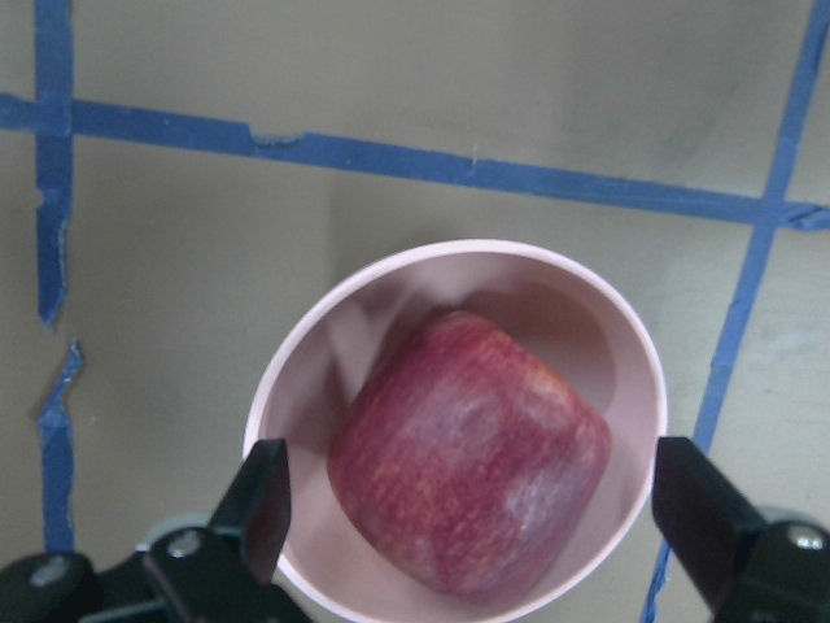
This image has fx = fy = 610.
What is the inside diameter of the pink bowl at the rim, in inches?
4.4 inches
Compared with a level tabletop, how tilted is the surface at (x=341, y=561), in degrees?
75°
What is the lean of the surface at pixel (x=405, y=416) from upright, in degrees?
45°
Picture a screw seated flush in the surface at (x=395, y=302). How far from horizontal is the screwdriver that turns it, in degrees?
72°
